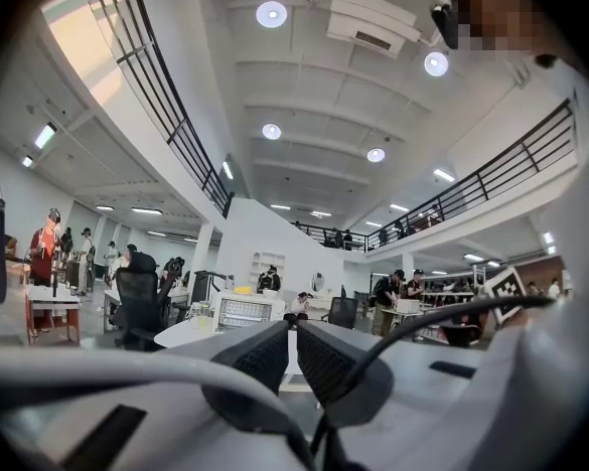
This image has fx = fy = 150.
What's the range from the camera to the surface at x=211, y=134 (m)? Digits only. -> 3.43
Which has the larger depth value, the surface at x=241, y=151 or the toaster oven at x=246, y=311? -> surface at x=241, y=151
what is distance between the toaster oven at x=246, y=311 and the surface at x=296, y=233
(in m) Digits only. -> 3.90
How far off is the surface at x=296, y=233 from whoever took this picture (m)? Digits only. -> 4.88
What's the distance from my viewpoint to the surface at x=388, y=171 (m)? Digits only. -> 5.56
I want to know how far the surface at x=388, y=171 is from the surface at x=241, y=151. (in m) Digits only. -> 5.82
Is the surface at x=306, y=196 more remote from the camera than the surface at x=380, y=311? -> Yes.
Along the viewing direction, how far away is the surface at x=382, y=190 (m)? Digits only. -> 6.03
